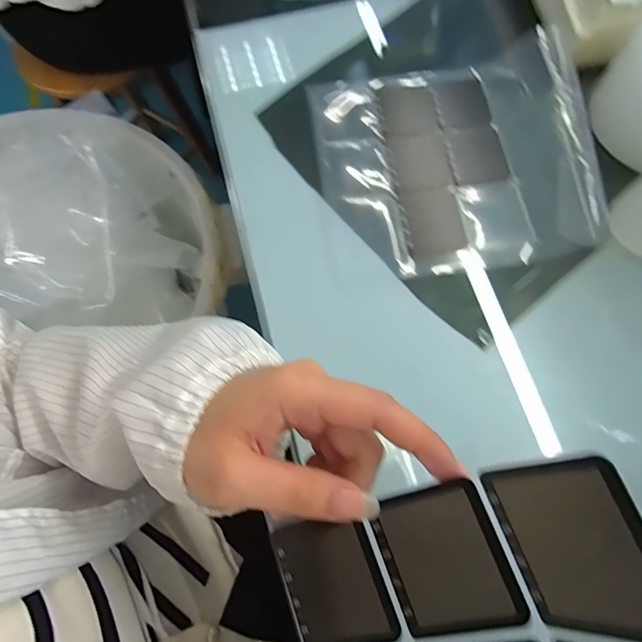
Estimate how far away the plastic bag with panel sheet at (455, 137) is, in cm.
35.8
